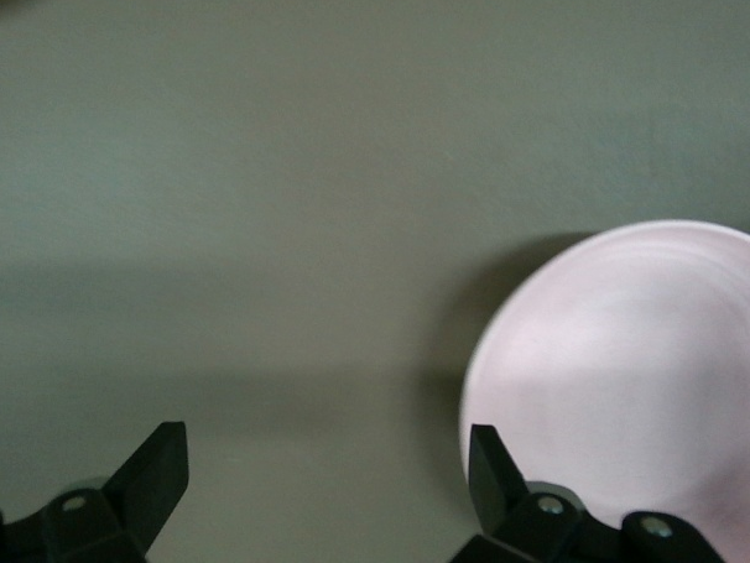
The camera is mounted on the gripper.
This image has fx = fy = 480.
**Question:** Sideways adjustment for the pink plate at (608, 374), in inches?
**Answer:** right 5.8

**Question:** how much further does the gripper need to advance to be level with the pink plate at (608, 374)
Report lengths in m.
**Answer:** 0.098

